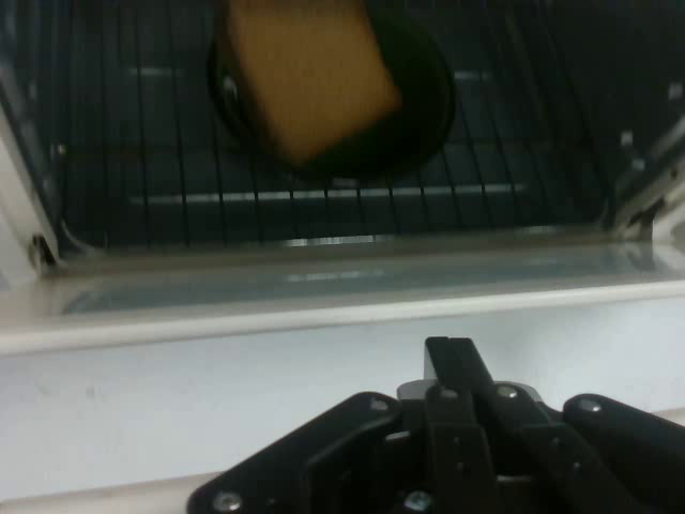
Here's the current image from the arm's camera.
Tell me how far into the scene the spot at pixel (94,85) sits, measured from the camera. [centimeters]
roughly 49.9 centimeters
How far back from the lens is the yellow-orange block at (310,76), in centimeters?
roughly 43.7 centimeters
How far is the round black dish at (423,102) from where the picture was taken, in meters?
roughly 0.467 meters
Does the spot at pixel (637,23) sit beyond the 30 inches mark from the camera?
no
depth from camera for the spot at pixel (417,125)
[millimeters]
roughly 470 millimeters
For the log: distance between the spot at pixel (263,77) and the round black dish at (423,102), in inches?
roughly 4.6 inches
